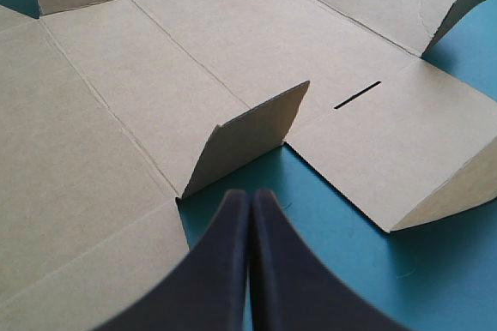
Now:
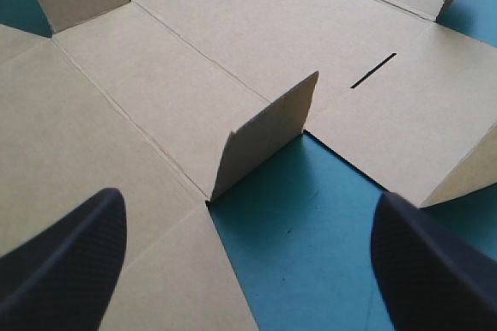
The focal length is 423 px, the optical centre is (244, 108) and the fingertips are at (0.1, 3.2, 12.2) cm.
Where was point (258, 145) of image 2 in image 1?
[239, 147]
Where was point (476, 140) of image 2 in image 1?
[450, 173]
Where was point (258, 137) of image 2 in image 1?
[240, 138]
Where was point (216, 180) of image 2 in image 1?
[192, 176]
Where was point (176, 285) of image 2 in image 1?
[132, 278]
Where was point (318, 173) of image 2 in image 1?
[293, 186]
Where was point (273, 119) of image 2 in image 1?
[258, 122]
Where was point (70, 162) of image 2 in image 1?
[39, 142]
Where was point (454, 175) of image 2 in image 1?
[427, 203]
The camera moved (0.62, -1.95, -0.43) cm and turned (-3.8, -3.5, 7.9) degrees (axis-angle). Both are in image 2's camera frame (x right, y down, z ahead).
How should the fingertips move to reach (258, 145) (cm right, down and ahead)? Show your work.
Match in image 1: (239, 147)
Lens distortion: small
Without the rotation = (239, 147) rotated by (3.8, 3.5, -7.9) degrees = (268, 117)
Parallax in y = 117 - 145 = -28 px
Pixels from centre = 117 - 108 = 9 px
Depth = (focal length * move down - pixels from centre * move ahead) / parallax = (423 * (-1.95) - 9 * (-0.43)) / (-28) = (-824.85 - (-3.87)) / (-28) = -820.98 / (-28) = 29.3 cm
Right of the camera = (x - centre x) * depth / focal length = (258 - 244) * 29.3 / 423 = 1.0 cm
Down from the camera = (y - centre y) * depth / focal length = (145 - 108) * 29.3 / 423 = 2.6 cm
From the fingertips = (right, down, depth) - fingertips = (1.0, 2.6, 29.3) - (0.1, 3.2, 12.2) = (0.9, -0.6, 17.1) cm
Between the fingers? no
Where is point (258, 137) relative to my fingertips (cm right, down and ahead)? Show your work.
Match in image 1: (240, 138)
Lens distortion: small
Without the rotation = (240, 138) rotated by (3.8, 3.5, -7.9) degrees = (268, 108)
Parallax in y = 108 - 137 = -29 px
Pixels from centre = 108 - 108 = 0 px
Depth = (focal length * move down - pixels from centre * move ahead) / parallax = (423 * (-1.95) - 0 * (-0.43)) / (-29) = (-824.85 - 0) / (-29) = -824.85 / (-29) = 28.4 cm
Right of the camera = (x - centre x) * depth / focal length = (258 - 244) * 28.4 / 423 = 0.9 cm
Down from the camera = (y - centre y) * depth / focal length = (137 - 108) * 28.4 / 423 = 1.9 cm
From the fingertips = (right, down, depth) - fingertips = (0.9, 1.9, 28.4) - (0.1, 3.2, 12.2) = (0.8, -1.3, 16.2) cm
Between the fingers? no
